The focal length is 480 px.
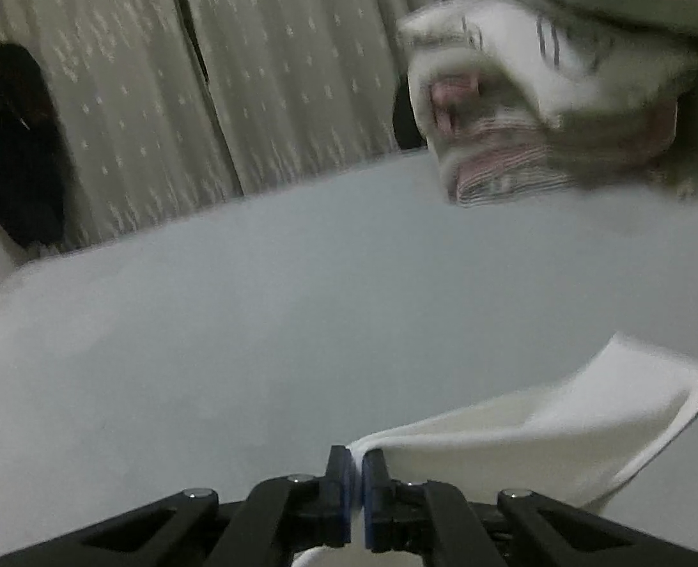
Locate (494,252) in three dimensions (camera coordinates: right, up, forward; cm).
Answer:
(18.0, 4.2, 57.6)

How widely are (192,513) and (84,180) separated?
2613 mm

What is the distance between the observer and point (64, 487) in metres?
0.35

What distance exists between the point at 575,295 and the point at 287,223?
0.64 metres

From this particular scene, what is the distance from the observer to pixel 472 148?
825 millimetres

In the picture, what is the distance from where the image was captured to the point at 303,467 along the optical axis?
31.9 centimetres

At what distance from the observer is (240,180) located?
2285 millimetres

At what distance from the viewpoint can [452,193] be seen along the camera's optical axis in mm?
852

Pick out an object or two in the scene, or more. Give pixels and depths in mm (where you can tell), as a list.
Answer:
- gray bed (224, 327): 578 mm
- white garment (530, 436)

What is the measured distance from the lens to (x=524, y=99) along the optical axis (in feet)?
2.54

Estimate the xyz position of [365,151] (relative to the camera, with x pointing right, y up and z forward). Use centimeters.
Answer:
(7.7, 63.9, 224.9)

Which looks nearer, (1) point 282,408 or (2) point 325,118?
(1) point 282,408

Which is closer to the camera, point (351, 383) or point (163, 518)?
point (163, 518)

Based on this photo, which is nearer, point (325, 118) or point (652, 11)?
point (652, 11)

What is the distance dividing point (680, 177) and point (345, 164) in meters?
1.77

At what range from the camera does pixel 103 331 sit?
2.263 ft

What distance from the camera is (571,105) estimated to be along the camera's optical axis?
2.179ft

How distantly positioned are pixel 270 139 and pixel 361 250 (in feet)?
5.58
